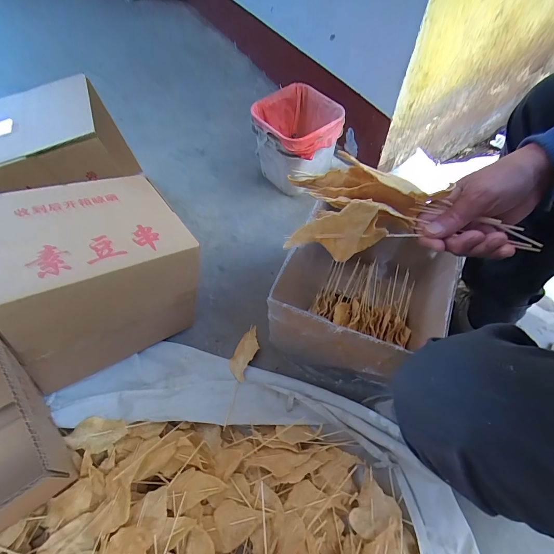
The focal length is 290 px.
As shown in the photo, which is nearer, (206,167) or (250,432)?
(250,432)

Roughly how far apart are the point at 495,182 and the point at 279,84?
3.747ft

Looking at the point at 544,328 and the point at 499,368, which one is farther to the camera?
the point at 544,328

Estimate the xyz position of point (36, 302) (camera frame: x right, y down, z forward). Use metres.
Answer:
(-0.318, 0.034, 0.387)

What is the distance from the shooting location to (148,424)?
53.3 centimetres

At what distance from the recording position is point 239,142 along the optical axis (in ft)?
3.277

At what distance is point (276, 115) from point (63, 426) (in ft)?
2.784

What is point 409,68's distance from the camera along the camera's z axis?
2.083 ft

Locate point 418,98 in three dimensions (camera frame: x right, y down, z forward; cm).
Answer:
(35.1, -44.3, 72.5)

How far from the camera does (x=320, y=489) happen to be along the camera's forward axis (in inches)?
19.53

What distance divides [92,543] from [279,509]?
0.281 m

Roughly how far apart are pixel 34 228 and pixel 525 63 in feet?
4.109

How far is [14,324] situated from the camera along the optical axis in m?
0.384

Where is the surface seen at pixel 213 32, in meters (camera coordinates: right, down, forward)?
(-0.267, -1.027, 1.229)

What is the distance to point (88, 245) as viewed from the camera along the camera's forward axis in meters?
0.452

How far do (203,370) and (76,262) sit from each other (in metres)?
0.316

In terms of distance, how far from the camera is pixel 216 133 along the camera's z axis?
104.7cm

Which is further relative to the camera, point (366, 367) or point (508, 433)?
point (366, 367)

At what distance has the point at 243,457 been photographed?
509 mm

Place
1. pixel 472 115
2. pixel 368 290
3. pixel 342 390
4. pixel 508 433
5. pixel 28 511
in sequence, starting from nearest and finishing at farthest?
pixel 508 433 → pixel 28 511 → pixel 342 390 → pixel 368 290 → pixel 472 115

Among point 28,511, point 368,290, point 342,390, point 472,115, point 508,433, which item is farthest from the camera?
point 472,115

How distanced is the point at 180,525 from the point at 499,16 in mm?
1171

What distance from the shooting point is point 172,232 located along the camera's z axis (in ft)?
1.685
